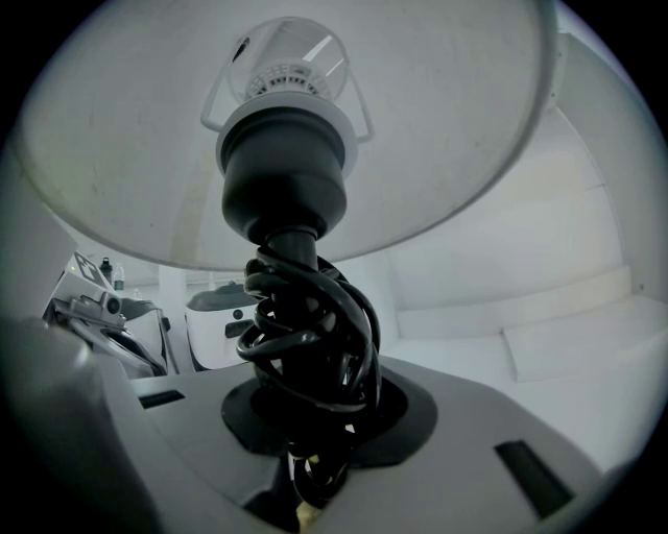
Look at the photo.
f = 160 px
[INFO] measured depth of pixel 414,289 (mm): 426
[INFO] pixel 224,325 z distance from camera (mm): 665
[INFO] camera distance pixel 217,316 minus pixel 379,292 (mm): 219
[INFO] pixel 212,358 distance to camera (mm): 582
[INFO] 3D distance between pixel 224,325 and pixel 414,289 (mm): 845
